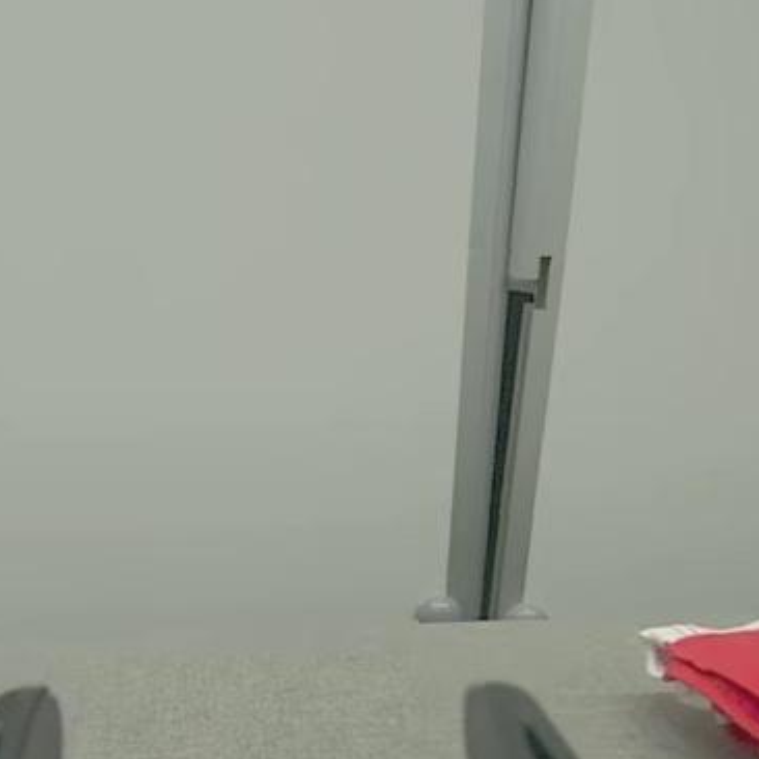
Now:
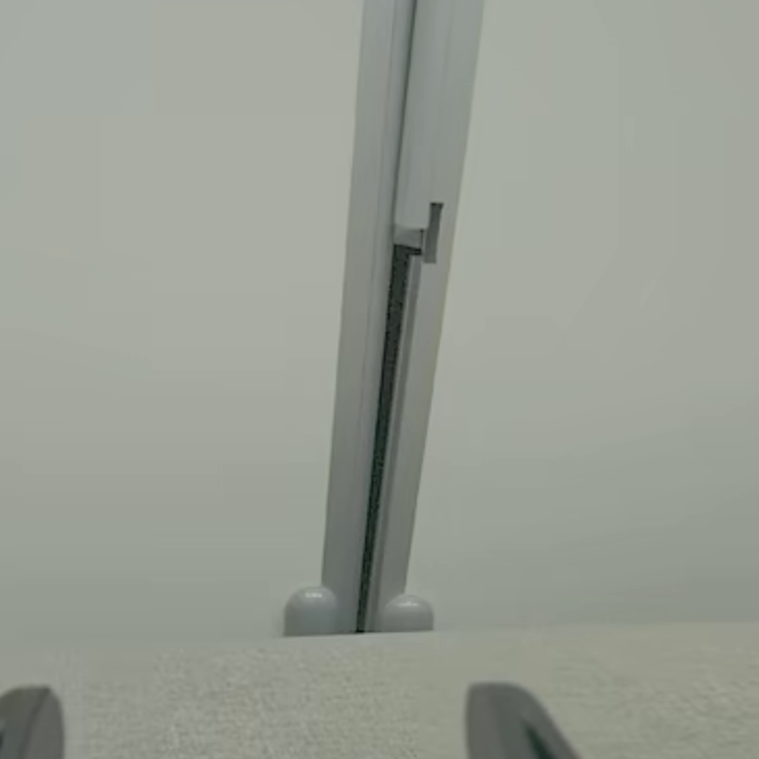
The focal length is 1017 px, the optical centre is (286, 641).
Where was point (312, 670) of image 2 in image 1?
[431, 642]
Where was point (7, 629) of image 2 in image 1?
[171, 633]
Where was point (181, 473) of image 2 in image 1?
[322, 497]
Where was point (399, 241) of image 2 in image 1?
[513, 288]
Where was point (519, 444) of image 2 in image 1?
[626, 467]
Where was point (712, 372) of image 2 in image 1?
out of view
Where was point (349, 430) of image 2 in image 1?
[470, 457]
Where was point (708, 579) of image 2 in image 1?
out of view
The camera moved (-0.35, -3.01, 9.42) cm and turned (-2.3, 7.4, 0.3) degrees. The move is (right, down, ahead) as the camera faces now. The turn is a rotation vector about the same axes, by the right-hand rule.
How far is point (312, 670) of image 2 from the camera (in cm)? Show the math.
Match in image 1: (431, 642)
Lens distortion: small
Without the rotation = (431, 642) rotated by (2.3, -7.4, -0.3) degrees = (299, 601)
Shift in y = 601 − 670 = -69 px
Pixels from centre = 601 − 641 = -40 px
Depth = (focal length × move down − pixels from centre × move ahead) / shift = (1017 × (-3.01) − (-40) × 9.42) / (-69) = (-3061.17 − (-376.8)) / (-69) = -2684.37 / (-69) = 38.9 cm
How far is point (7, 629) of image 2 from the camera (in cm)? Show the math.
Match in image 1: (171, 633)
Lens distortion: small
Without the rotation = (171, 633) rotated by (2.3, -7.4, -0.3) degrees = (35, 592)
Shift in y = 592 − 629 = -37 px
Pixels from centre = 592 − 641 = -49 px
Depth = (focal length × move down − pixels from centre × move ahead) / shift = (1017 × (-3.01) − (-49) × 9.42) / (-37) = (-3061.17 − (-461.58)) / (-37) = -2599.59 / (-37) = 70.3 cm
